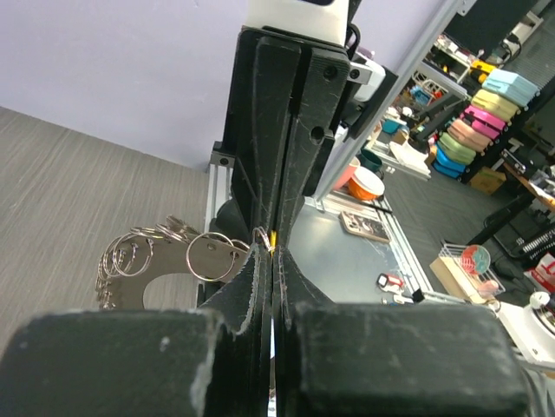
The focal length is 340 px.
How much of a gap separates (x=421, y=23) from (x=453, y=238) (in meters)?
2.948

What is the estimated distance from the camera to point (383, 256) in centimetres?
86.4

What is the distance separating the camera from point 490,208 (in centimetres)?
444.4

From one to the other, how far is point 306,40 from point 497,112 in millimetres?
4852

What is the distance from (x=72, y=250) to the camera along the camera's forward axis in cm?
49.3

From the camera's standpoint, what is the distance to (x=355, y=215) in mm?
925

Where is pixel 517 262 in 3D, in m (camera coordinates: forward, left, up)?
(3.533, -2.508, -0.550)

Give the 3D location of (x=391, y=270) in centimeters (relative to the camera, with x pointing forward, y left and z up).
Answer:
(83.2, -27.7, -14.7)

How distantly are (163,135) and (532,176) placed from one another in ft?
9.075

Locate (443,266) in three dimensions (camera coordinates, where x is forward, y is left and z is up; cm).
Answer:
(250.0, -122.0, -41.3)

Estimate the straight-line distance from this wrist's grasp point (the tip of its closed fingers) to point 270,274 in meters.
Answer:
0.043

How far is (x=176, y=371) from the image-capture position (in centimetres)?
3.0

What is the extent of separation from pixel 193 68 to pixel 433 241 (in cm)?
279.0

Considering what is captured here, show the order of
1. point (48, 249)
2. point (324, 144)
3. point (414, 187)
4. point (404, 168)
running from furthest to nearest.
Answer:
point (414, 187) → point (404, 168) → point (48, 249) → point (324, 144)

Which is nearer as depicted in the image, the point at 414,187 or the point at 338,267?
the point at 338,267

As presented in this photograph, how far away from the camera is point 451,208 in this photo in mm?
3759

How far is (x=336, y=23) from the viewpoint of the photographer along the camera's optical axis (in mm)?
180

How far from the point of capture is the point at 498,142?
430.7cm

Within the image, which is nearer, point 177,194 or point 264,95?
point 264,95

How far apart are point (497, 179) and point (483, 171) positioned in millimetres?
285

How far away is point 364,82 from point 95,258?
1.519 ft

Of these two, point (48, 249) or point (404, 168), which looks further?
point (404, 168)

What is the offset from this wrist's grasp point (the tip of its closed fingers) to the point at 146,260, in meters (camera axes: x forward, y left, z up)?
(0.012, 0.059, -0.005)

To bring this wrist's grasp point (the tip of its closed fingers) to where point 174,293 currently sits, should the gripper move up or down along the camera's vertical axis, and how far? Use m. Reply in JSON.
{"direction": "down", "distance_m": 0.109}

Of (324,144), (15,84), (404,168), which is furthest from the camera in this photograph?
(404,168)

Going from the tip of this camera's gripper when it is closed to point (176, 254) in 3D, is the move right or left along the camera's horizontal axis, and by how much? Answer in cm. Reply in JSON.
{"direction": "left", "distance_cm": 4.4}

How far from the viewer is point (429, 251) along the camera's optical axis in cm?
277.3
